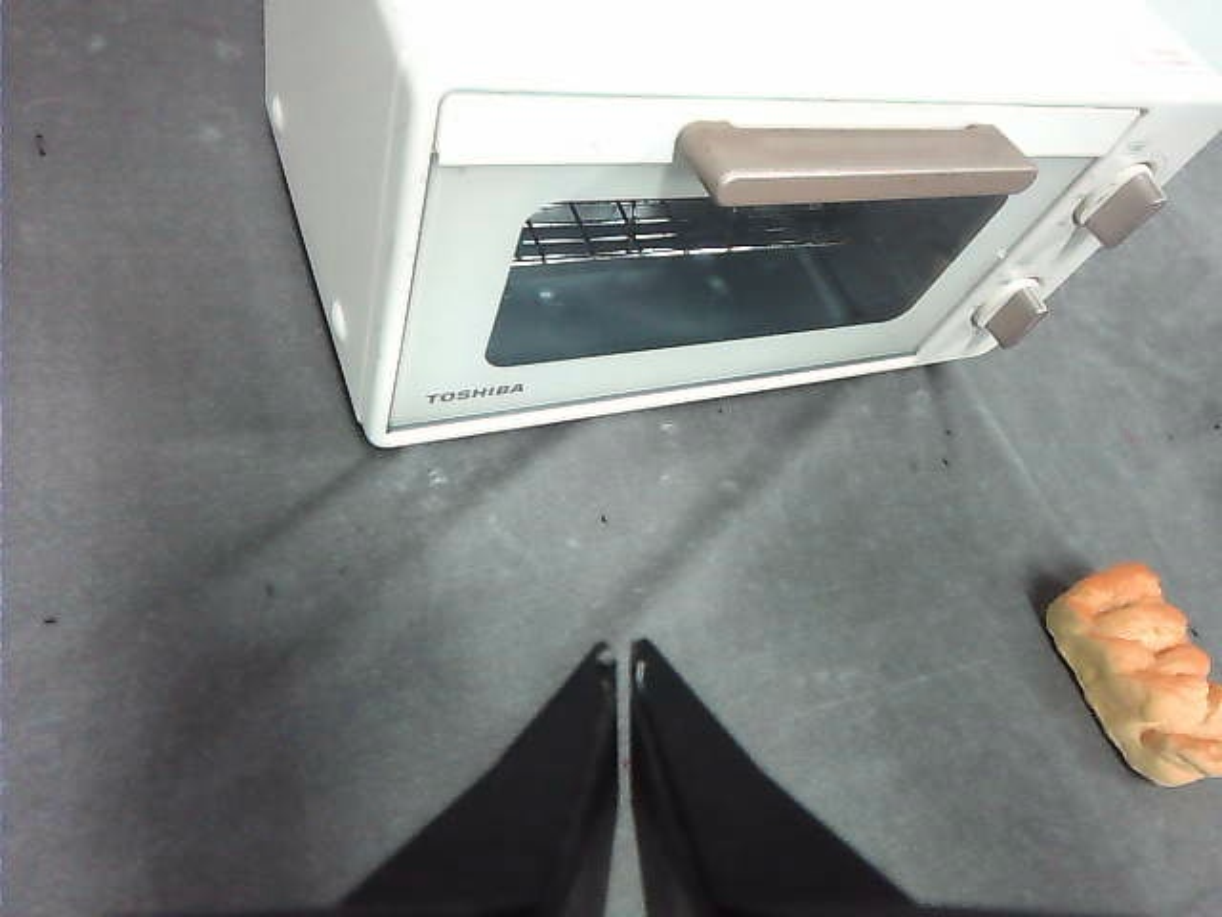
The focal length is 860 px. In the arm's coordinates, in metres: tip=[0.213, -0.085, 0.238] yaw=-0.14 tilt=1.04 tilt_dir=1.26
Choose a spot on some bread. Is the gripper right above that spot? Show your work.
Bread: at (1131, 654)
Spot straight below the gripper: (452, 913)
Gap right in the picture ≈ 0.298 m
Gap up in the picture ≈ 0.115 m
Picture right, in the arm's axes = (cos(yaw), sin(yaw)) = (cos(-0.14), sin(-0.14)) = (0.990, -0.140)
Picture up, in the arm's axes = (-sin(yaw), cos(yaw)) = (0.140, 0.990)
Move = gap right * picture right + gap up * picture up = 0.298 * (0.990, -0.140) + 0.115 * (0.140, 0.990) = (0.311, 0.072) m
Goal = tip + move = (0.213, -0.085) + (0.311, 0.072) = (0.524, -0.013) m
Length of the move = sqrt(0.311^2 + 0.072^2) = 0.319 m
Lined up (within 0.02 m)? 0.319 >= 0.02, so no
